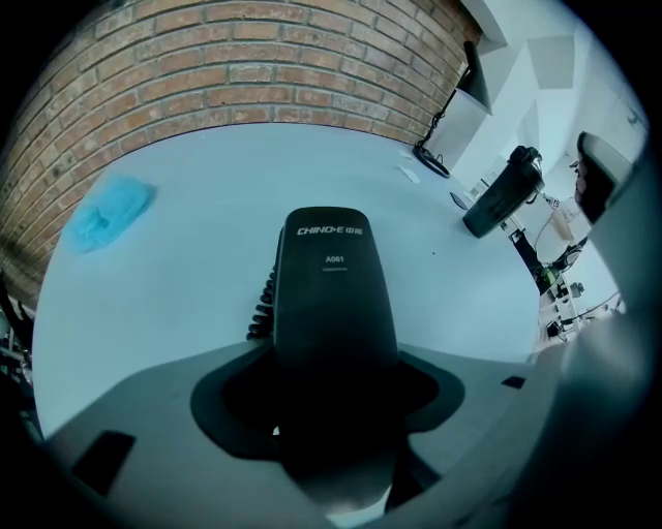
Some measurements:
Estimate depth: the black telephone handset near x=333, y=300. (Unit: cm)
8.6
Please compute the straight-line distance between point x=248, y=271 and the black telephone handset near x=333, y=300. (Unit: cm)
8.4
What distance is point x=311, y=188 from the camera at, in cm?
20.4
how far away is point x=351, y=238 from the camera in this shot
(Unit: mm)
98
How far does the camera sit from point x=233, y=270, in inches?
4.8
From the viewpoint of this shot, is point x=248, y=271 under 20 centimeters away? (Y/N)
Y
